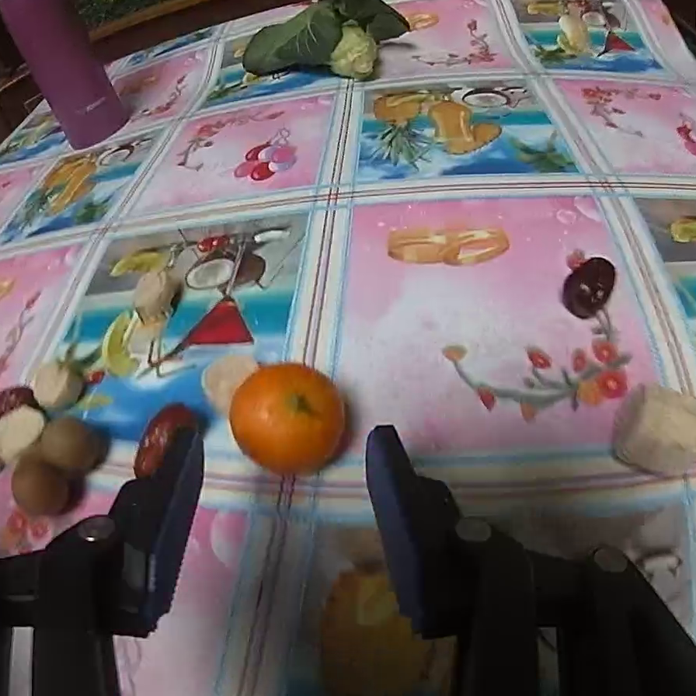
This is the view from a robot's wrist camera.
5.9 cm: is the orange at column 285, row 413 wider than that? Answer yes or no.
No.
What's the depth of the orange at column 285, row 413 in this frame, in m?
0.14 m.
